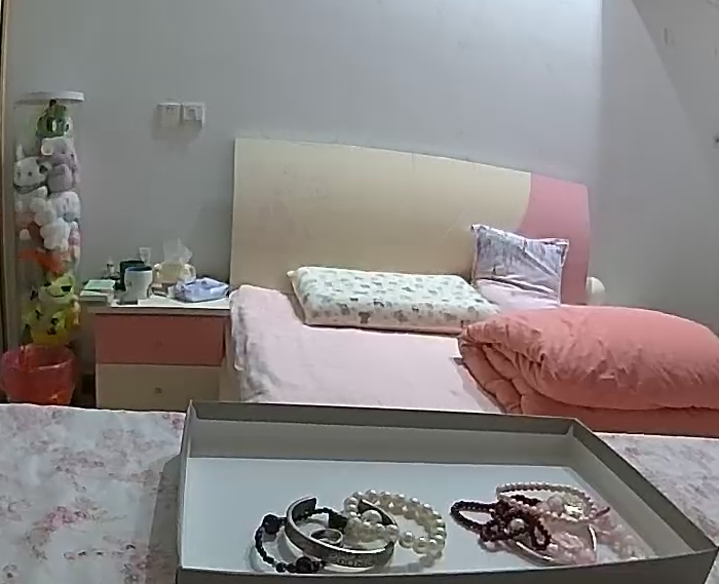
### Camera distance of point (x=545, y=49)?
2499 mm

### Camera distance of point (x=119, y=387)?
1991 mm

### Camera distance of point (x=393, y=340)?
1904 mm

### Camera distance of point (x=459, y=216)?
2445 mm

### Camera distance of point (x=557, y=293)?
2464 mm

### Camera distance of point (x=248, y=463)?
424 mm

